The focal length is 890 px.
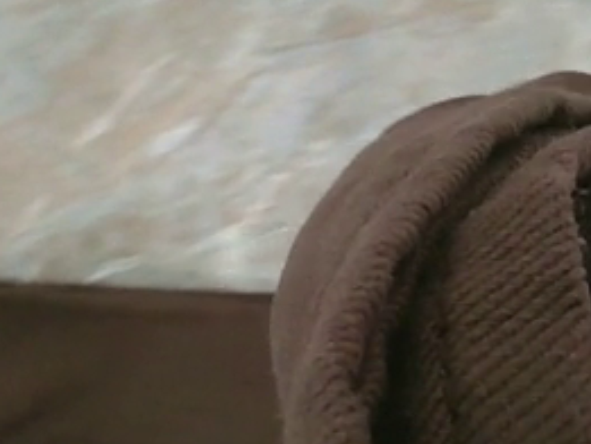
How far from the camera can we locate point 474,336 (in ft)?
0.292

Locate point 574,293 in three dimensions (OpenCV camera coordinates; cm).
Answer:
(2.8, 0.7, 8.7)

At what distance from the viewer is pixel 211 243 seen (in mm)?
473

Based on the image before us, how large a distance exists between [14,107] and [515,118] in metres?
0.486

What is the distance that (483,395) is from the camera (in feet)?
0.290

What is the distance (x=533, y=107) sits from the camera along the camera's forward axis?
0.325 ft

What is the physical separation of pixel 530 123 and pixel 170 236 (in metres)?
0.394

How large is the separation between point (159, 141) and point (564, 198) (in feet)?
1.406

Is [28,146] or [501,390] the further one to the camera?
[28,146]

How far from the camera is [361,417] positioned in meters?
0.082

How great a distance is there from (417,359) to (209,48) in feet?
1.453

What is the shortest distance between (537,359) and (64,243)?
439 millimetres

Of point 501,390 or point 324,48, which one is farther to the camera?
point 324,48

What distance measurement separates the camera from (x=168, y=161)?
498 mm

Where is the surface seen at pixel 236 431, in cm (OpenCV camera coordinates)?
(-2.8, 10.0, 42.8)

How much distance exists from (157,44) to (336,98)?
119mm

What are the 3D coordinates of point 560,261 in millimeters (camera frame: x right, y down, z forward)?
(27, 4, 88)

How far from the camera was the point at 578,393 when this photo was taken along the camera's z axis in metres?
0.087

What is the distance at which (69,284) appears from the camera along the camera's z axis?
485 millimetres

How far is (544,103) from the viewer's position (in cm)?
10.0

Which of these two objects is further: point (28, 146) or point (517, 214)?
point (28, 146)
